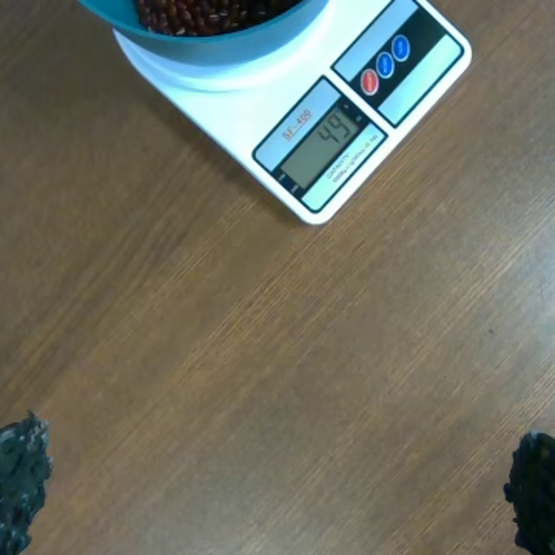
Operator: Could you estimate how far the display seen at (333, 133) is from the fingertips of the gripper? Use meters. Roughly is fine.
Robot: 0.25
Operator: The white scale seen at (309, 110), relative to the gripper: left side or right side?
Robot: right
Operator: From the camera, how far is the white scale? Use meters. Roughly is fine.
Robot: 0.31
